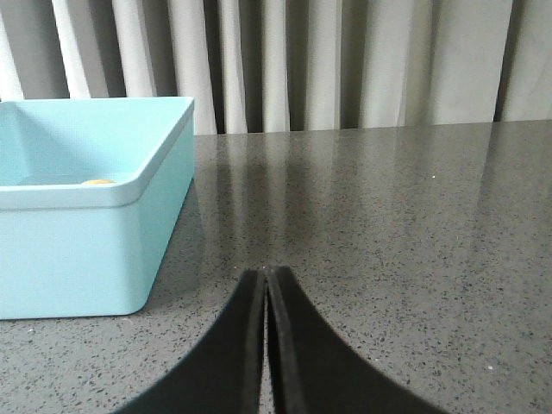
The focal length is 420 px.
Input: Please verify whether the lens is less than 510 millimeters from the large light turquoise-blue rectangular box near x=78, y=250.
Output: Yes
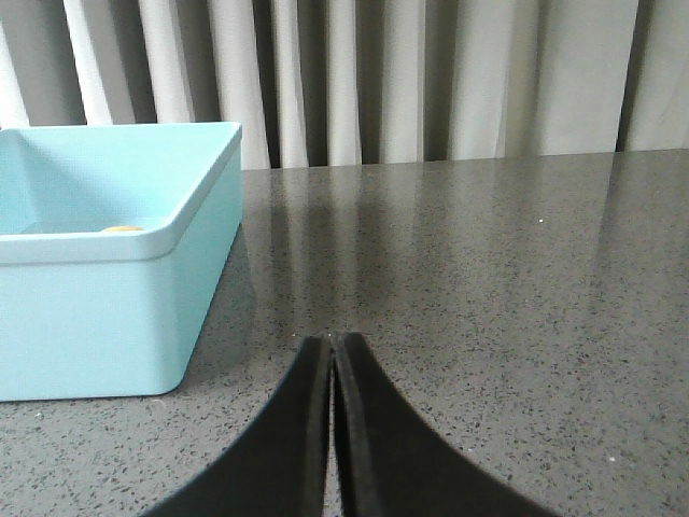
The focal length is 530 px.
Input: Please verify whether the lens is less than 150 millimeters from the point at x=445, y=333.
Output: No
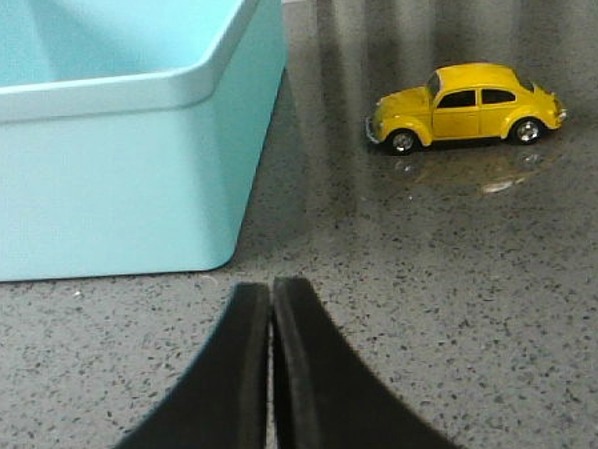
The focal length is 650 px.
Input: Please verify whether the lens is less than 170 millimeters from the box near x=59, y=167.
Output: No
